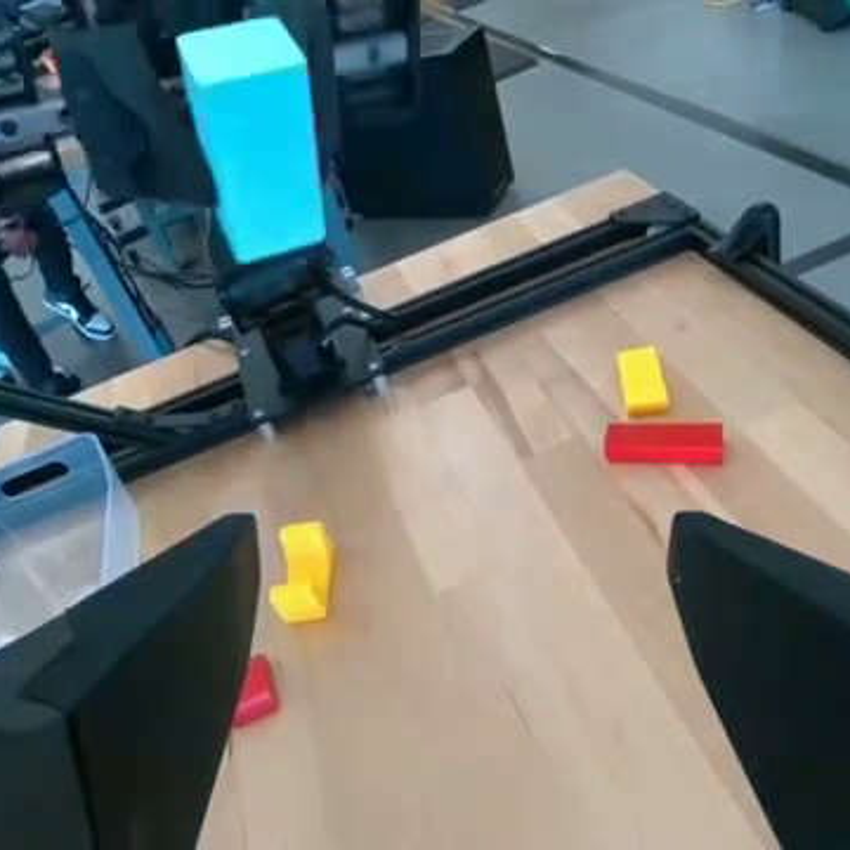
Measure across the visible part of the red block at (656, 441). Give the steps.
Physical size ≈ 7.6 cm
Opposite edges: (605, 440), (723, 444)
Apparent size = sqrt((723 - 605)^2 + (444 - 440)^2) = 118 px
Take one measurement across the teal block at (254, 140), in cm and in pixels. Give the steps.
Physical size ≈ 3.5 cm
Opposite edges: (203, 151), (312, 128)
Apparent size = sqrt((312 - 203)^2 + (151 - 128)^2) = 111 px
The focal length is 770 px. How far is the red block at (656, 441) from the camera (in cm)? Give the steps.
Depth = focal length * physical size / apparent size = 770 * 7.6 / 118 = 49.6 cm
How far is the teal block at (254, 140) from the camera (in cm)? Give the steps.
Depth = focal length * physical size / apparent size = 770 * 3.5 / 111 = 24.3 cm
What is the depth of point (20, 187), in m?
0.32
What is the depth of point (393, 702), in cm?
44.0
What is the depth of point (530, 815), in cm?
37.2
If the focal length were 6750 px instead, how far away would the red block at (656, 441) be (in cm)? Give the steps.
Depth = focal length * physical size / apparent size = 6750 * 7.6 / 118 = 434.7 cm
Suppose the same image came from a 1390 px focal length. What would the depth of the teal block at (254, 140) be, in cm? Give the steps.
Depth = focal length * physical size / apparent size = 1390 * 3.5 / 111 = 43.8 cm
